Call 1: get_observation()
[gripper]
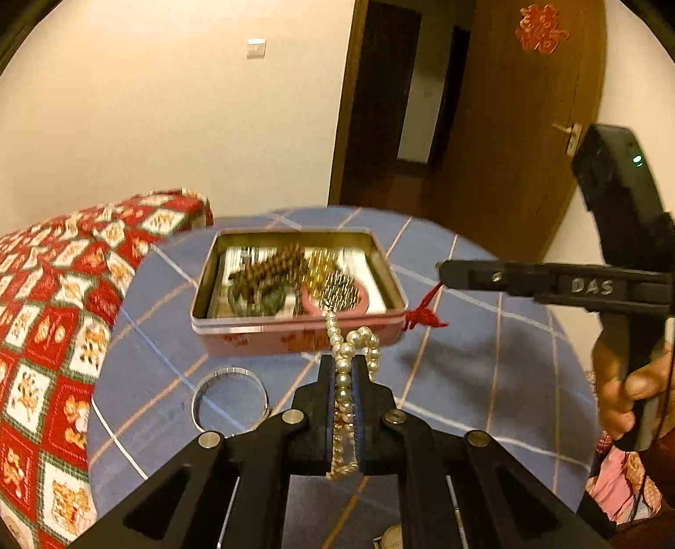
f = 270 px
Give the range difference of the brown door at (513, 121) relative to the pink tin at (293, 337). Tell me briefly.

by 0.761 m

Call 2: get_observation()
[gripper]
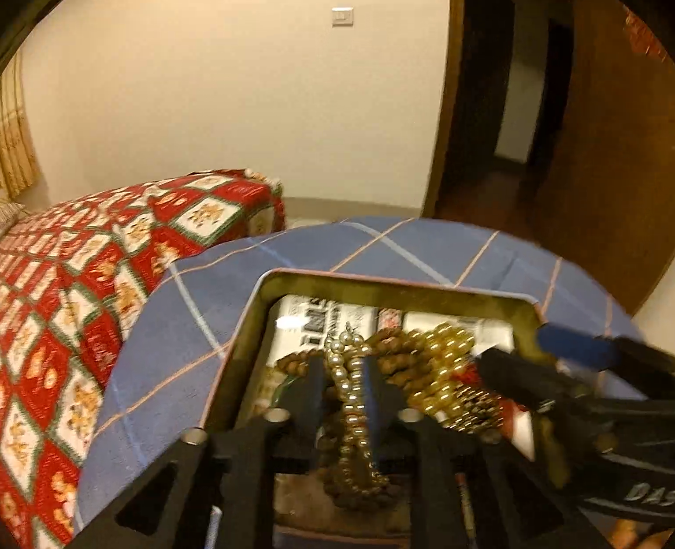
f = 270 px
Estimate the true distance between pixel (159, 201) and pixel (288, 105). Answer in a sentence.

The distance is about 0.957 m.

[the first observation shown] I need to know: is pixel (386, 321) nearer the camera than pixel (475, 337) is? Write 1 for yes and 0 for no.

1

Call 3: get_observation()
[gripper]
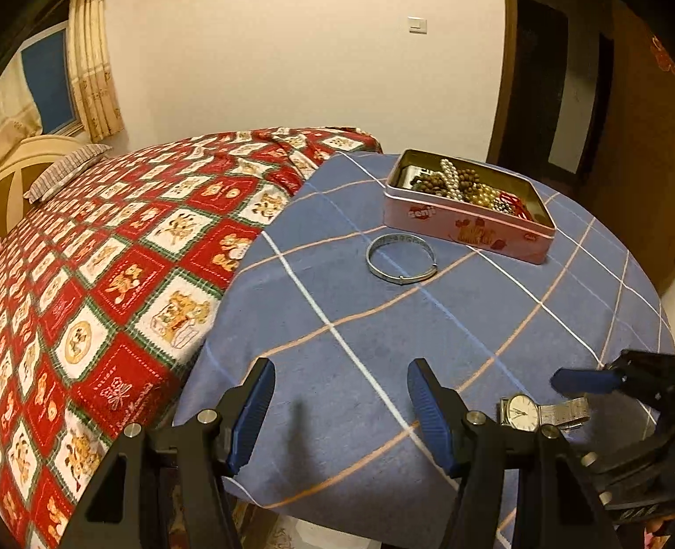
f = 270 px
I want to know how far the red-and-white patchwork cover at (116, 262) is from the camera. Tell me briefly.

Roughly 0.255 m.

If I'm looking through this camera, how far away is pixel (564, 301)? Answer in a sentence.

I'd say 0.205 m.

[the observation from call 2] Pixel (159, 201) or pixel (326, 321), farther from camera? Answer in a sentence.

My answer is pixel (159, 201).

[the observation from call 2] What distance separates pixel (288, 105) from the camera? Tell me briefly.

Roughly 1.057 m.

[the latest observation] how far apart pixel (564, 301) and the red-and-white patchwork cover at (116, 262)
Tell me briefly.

Estimated: 0.512 m.

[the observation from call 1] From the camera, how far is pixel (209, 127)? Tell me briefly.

Around 1.117 m.

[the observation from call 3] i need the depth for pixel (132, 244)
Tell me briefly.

0.279 m.

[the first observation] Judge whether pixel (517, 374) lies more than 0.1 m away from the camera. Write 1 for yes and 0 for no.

1

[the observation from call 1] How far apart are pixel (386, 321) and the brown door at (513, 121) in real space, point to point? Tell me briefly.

Around 1.399 m, point to point.

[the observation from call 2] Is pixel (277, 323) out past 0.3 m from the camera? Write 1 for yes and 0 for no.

0

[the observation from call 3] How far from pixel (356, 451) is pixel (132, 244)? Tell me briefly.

Roughly 0.348 m.

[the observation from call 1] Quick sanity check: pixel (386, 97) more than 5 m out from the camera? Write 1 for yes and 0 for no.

0

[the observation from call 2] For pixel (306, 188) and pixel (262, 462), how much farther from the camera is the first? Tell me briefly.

1.294 m.

